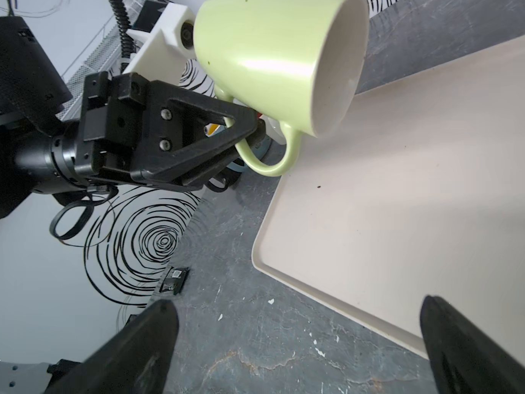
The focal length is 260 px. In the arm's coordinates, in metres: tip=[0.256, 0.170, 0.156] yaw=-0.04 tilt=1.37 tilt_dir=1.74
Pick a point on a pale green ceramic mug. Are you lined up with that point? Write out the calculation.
Pale green ceramic mug: pixel (279, 36)
Going straight down, the gripper lands at: (460, 374)
Gap right in the picture: about 0.032 m (as if seen from straight overhead; perspective puts the point's pixel left of the landing spot)
Gap up in the picture: about 0.109 m
Picture right, in the arm's axes = (cos(yaw), sin(yaw)) = (cos(-0.04), sin(-0.04)) = (0.999, -0.040)
Picture up, in the arm's axes = (-sin(yaw), cos(yaw)) = (0.040, 0.999)
Move = gap right * picture right + gap up * picture up = 0.032 * (0.999, -0.040) + 0.109 * (0.040, 0.999) = (0.036, 0.108) m
New position = tip + move = (0.256, 0.170) + (0.036, 0.108) = (0.292, 0.278) m
Length of the move = sqrt(0.036^2 + 0.108^2) = 0.114 m
Lined up (within 0.02 m)? 0.114 >= 0.02, so no
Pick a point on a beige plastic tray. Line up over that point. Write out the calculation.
Beige plastic tray: pixel (484, 190)
Going straight down, the gripper lands at: (460, 374)
Gap right in the picture: about 0.067 m
Gap up in the picture: about 0.105 m
Picture right, in the arm's axes = (cos(yaw), sin(yaw)) = (cos(-0.04), sin(-0.04)) = (0.999, -0.040)
Picture up, in the arm's axes = (-sin(yaw), cos(yaw)) = (0.040, 0.999)
Move = gap right * picture right + gap up * picture up = 0.067 * (0.999, -0.040) + 0.105 * (0.040, 0.999) = (0.071, 0.102) m
New position = tip + move = (0.256, 0.170) + (0.071, 0.102) = (0.327, 0.272) m
Length of the move = sqrt(0.071^2 + 0.102^2) = 0.124 m
Already lined up (within 0.02 m)? 0.124 >= 0.02, so no
